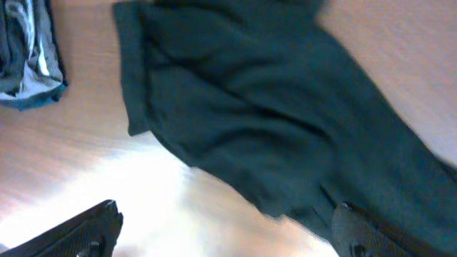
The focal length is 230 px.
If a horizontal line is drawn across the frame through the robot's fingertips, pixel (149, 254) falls below it.
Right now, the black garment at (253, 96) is 0.229 meters from the gripper tips.
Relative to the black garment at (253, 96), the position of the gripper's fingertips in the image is lower.
